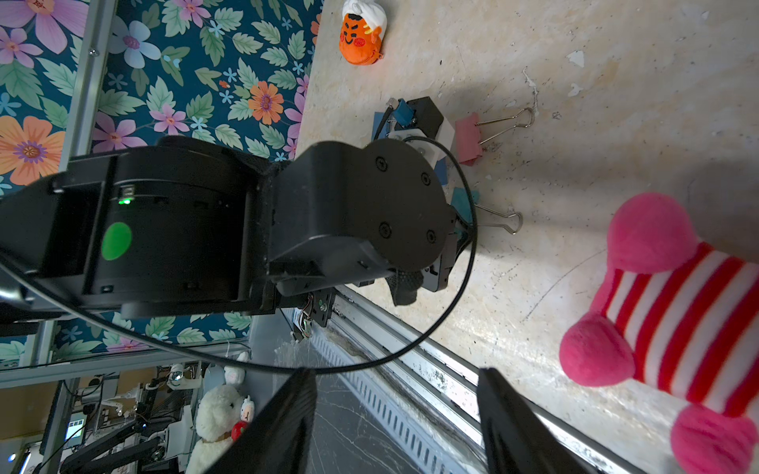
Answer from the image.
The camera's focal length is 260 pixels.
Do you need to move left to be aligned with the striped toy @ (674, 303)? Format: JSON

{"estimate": false}

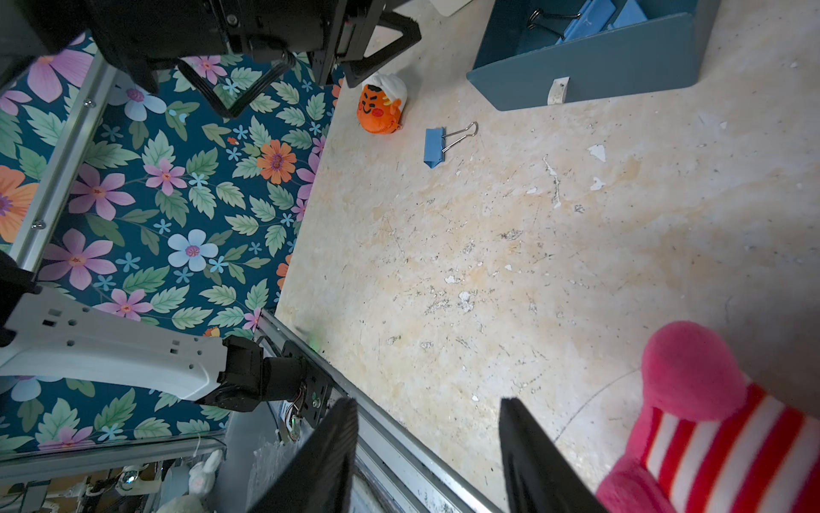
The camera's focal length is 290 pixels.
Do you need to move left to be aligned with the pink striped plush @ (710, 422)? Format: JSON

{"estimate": false}

